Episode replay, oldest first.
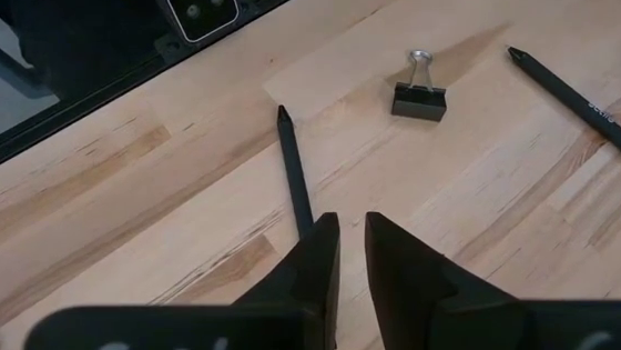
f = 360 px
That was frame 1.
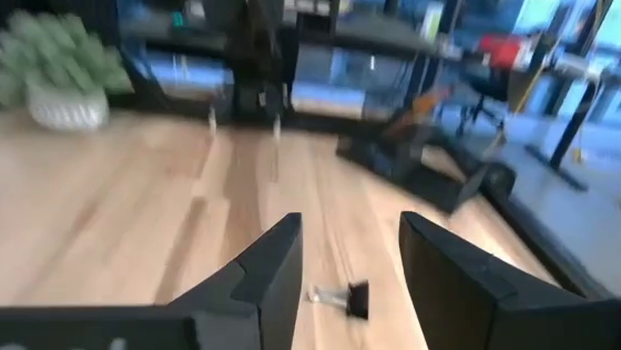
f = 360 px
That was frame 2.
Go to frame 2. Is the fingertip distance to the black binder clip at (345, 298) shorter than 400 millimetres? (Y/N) Y.
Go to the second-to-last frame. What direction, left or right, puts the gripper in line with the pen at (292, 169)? Left.
